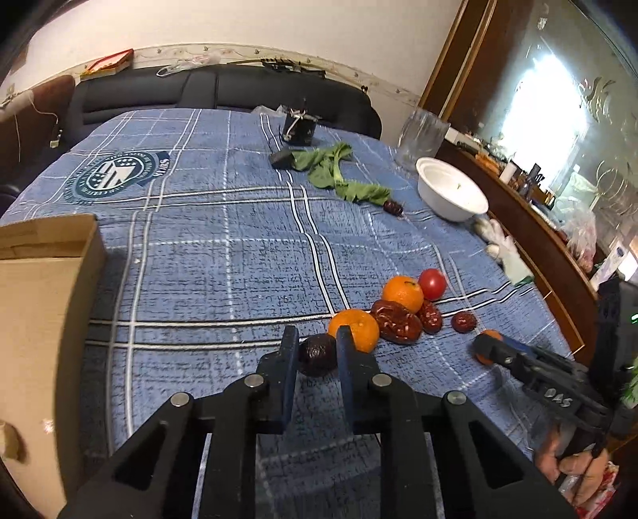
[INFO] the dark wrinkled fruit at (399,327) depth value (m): 0.164
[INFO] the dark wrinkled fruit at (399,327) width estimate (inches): 1.1
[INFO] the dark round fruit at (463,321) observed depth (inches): 7.7
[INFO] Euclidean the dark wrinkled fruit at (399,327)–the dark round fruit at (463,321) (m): 0.085
